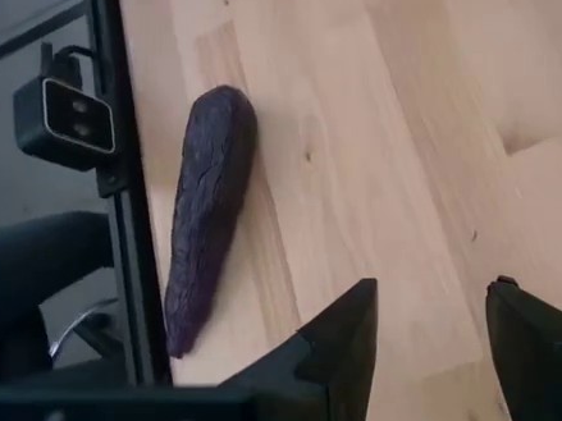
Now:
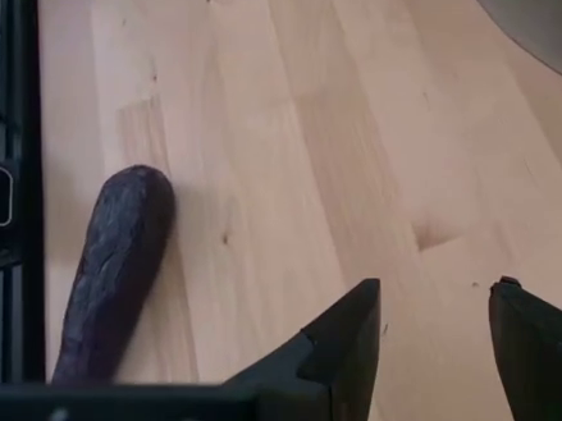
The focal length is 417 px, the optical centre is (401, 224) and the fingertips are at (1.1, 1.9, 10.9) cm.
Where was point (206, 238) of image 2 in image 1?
[289, 155]
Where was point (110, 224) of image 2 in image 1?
[203, 142]
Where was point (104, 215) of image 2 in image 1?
[196, 134]
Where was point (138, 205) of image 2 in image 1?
[226, 122]
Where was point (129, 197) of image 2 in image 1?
[217, 116]
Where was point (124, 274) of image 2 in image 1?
[219, 188]
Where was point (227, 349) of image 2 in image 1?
[319, 266]
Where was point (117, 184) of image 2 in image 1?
[205, 104]
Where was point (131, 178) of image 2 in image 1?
[217, 97]
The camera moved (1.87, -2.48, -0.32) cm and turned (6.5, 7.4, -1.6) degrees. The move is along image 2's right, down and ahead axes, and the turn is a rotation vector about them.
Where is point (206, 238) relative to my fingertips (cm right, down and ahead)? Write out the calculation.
Match in image 1: (289, 155)
Lens distortion: small
Without the rotation = (289, 155) rotated by (-6.5, -7.4, 1.6) degrees = (232, 197)
Shift in y = 197 - 238 = -41 px
Pixels from centre = 197 - 224 = -27 px
Depth = (focal length * move down - pixels from centre * move ahead) / shift = (417 * (-2.48) - (-27) * (-0.32)) / (-41) = (-1034.16 - 8.64) / (-41) = -1042.8 / (-41) = 25.4 cm
Right of the camera = (x - centre x) * depth / focal length = (206 - 401) * 25.4 / 417 = -11.9 cm
Down from the camera = (y - centre y) * depth / focal length = (238 - 224) * 25.4 / 417 = 0.9 cm
From the fingertips = (right, down, depth) - fingertips = (-11.9, 0.9, 25.4) - (1.1, 1.9, 10.9) = (-13.0, -1.0, 14.5) cm
Is that point where the fingertips would close? no
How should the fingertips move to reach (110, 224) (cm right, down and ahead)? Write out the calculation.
Match in image 1: (203, 142)
Lens distortion: small
Without the rotation = (203, 142) rotated by (-6.5, -7.4, 1.6) degrees = (138, 180)
Shift in y = 180 - 224 = -44 px
Pixels from centre = 180 - 224 = -44 px
Depth = (focal length * move down - pixels from centre * move ahead) / shift = (417 * (-2.48) - (-44) * (-0.32)) / (-44) = (-1034.16 - 14.08) / (-44) = -1048.24 / (-44) = 23.8 cm
Right of the camera ≈ -16.8 cm
Down from the camera ≈ 0.0 cm
From the fingertips = (right, down, depth) - fingertips = (-16.8, 0.0, 23.8) - (1.1, 1.9, 10.9) = (-17.9, -1.9, 12.9) cm
Is that point where the fingertips would close? no
